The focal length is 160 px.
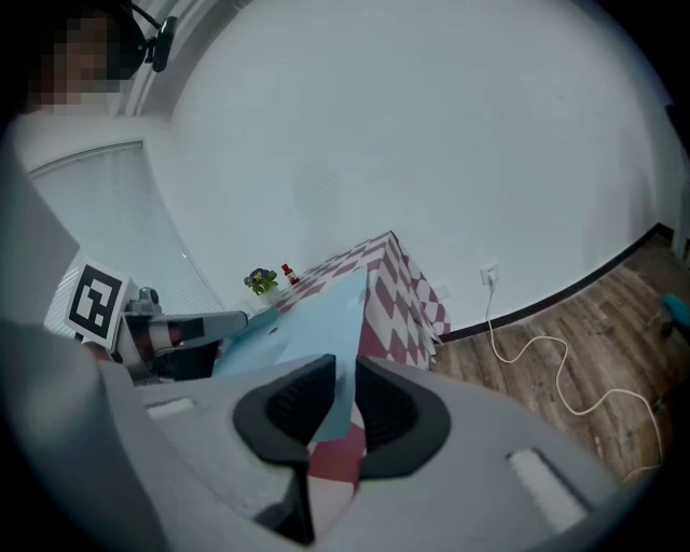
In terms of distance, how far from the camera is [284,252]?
2.893 feet

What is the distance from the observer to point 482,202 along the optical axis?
0.502 metres

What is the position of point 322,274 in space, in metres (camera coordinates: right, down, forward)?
(-0.090, -0.010, 0.598)

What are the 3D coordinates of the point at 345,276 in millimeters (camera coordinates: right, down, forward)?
(-4, -1, 427)

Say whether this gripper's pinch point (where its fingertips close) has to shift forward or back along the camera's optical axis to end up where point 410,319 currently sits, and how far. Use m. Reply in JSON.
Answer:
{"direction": "forward", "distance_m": 0.346}

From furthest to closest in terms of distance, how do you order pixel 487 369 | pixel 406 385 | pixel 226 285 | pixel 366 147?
pixel 226 285 → pixel 487 369 → pixel 366 147 → pixel 406 385

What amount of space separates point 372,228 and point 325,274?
0.970 feet

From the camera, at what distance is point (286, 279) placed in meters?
0.968

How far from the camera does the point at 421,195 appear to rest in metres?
0.569

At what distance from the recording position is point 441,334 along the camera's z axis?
0.712 meters

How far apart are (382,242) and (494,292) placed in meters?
0.656

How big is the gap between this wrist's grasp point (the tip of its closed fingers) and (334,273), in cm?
41.8

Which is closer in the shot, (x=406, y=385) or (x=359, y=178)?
(x=406, y=385)

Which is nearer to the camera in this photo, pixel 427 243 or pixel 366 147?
pixel 366 147

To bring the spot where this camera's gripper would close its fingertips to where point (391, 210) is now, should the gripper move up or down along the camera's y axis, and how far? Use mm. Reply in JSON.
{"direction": "up", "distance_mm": 325}

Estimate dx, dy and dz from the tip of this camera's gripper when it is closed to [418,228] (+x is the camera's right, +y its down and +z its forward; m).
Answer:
(0.304, -0.257, 0.523)

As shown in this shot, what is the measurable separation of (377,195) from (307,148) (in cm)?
37.2

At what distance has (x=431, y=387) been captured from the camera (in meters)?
0.061

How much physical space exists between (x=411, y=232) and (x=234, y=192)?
3.230 ft

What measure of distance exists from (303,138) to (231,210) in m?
0.625

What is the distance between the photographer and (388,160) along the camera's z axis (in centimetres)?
53.8

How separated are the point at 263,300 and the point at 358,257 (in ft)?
1.264

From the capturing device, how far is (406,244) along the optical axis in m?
0.675

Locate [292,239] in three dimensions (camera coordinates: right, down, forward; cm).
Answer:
(-28.7, -19.6, 82.3)

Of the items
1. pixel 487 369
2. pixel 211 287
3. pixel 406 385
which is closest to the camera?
pixel 406 385

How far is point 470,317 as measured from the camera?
74.5cm

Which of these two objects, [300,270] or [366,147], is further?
[300,270]
